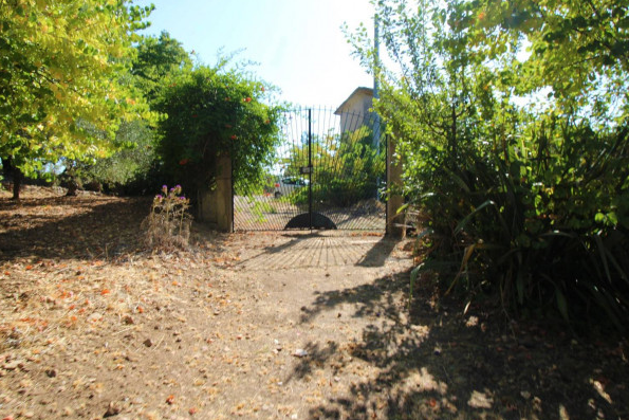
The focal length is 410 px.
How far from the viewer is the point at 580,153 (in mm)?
2840

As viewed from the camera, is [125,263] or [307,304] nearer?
[307,304]

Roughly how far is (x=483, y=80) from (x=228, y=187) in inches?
201

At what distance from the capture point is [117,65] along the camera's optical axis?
12.8 feet

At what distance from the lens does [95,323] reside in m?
3.05

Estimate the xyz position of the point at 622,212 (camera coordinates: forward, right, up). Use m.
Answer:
(2.31, 1.71, -0.01)

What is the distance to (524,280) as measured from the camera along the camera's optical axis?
3.06 meters

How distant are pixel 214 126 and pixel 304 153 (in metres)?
2.07

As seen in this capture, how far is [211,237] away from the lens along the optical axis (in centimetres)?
682

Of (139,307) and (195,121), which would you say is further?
(195,121)

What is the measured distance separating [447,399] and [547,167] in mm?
1849

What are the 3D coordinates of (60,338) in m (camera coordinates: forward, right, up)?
(2.78, -1.76, -0.89)

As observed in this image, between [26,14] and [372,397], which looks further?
[26,14]

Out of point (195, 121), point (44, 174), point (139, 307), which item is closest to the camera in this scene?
point (139, 307)

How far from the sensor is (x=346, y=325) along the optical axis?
10.9 feet

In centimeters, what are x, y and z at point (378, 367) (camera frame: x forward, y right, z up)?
(264, 42, -102)

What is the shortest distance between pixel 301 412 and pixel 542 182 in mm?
2291

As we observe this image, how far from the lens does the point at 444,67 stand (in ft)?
13.0

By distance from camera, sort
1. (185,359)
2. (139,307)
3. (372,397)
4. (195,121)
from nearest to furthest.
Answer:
1. (372,397)
2. (185,359)
3. (139,307)
4. (195,121)

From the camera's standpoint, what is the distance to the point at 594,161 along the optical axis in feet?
9.52

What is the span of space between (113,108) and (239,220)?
4634mm

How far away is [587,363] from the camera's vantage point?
257 centimetres

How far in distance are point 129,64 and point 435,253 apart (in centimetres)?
412
